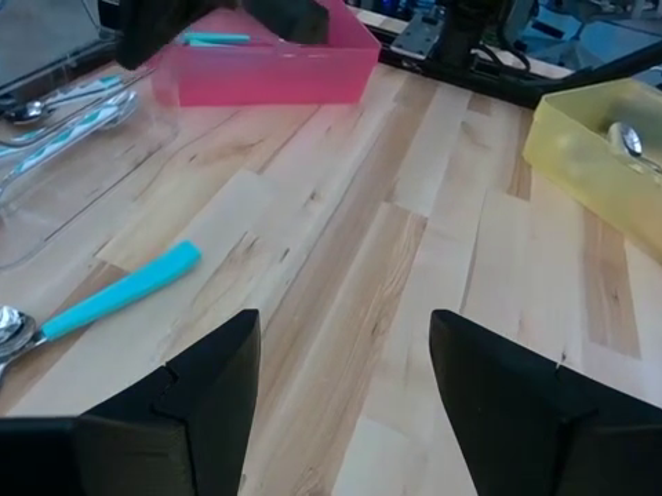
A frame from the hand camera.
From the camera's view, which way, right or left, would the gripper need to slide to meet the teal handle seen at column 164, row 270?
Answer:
left
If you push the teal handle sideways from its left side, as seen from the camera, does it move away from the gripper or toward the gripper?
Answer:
toward the gripper
